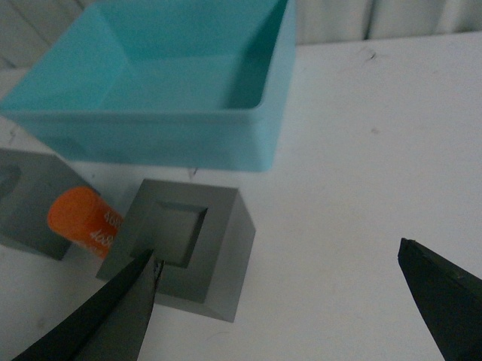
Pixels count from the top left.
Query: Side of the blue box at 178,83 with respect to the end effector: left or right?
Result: It's left for the blue box at 178,83.
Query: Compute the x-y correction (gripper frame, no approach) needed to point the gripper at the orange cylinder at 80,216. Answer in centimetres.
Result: You'd move 14.7cm left and 8.3cm down.
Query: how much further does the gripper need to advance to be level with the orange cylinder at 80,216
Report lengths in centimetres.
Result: Estimated 13.3cm.
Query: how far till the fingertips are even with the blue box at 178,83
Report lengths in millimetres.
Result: 408mm forward.
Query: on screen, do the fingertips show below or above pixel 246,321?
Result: The fingertips appear above pixel 246,321 in the 2D image.
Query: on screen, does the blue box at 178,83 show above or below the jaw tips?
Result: The blue box at 178,83 appears above the jaw tips in the photo.
